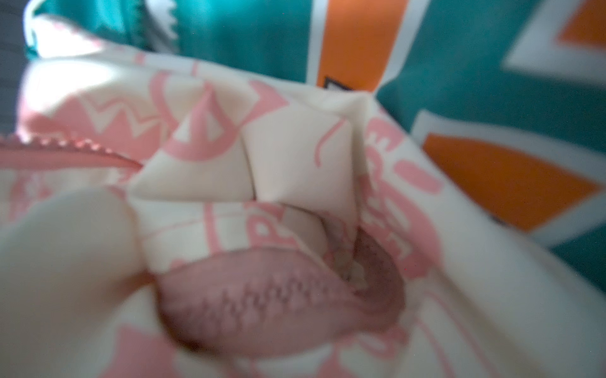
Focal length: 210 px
**Question:** If I'm looking through this camera, how far away is the spot at pixel (x=536, y=41)?
**Answer:** It's roughly 55mm from the lens.

**Question:** What's the depth to the spot at pixel (x=344, y=349)?
**Answer:** Around 62mm.

**Question:** distance from camera to the spot at pixel (x=541, y=49)?
**Answer:** About 55mm.

**Question:** please estimate depth for the spot at pixel (x=338, y=325)
**Answer:** 64mm.

**Question:** I need to know: is the spot at pixel (x=327, y=341) over 79mm from the camera? True or false?
**Answer:** False.

**Question:** How far into the scene is the spot at pixel (x=526, y=53), counting from the camera?
**Answer:** Roughly 57mm.

**Question:** How far is the spot at pixel (x=355, y=358) from me, looking through this camera?
**Answer:** 58mm or so.

**Question:** What is the distance between the spot at pixel (x=536, y=41) and the spot at pixel (x=355, y=358), measured point to point?
**Answer:** Just about 92mm.

